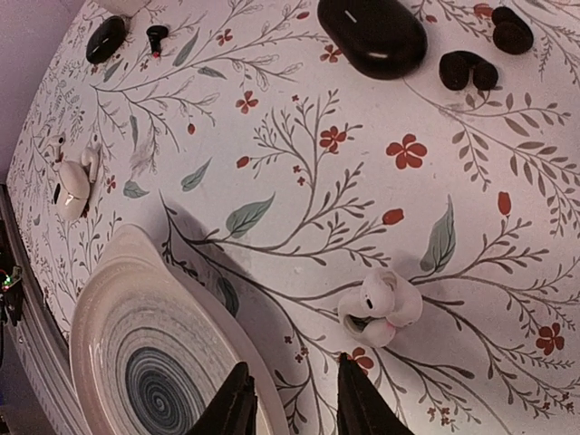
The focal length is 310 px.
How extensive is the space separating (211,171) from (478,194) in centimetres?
13.7

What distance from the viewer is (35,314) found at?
27.5 cm

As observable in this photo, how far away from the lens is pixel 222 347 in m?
0.143

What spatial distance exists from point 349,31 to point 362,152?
0.057m

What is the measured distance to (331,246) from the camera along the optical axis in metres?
0.137

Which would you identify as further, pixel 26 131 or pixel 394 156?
pixel 26 131

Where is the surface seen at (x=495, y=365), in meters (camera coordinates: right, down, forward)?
(0.085, 0.063, 0.099)

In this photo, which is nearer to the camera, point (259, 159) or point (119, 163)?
point (259, 159)

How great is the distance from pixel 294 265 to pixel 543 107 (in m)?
0.140

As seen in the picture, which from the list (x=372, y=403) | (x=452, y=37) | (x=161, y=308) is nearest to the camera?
(x=372, y=403)

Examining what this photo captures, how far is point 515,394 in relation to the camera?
93 mm

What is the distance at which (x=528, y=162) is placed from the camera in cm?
10.3

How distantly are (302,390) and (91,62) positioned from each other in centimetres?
34.4

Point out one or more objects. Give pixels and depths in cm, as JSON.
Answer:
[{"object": "plate", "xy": [104, 299], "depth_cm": 18.4}]

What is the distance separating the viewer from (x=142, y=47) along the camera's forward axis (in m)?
0.227

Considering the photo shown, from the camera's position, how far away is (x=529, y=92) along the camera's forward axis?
4.09 inches

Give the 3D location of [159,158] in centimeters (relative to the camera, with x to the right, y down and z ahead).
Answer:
(-8.8, -3.9, 19.2)

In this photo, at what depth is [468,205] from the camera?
0.114 meters
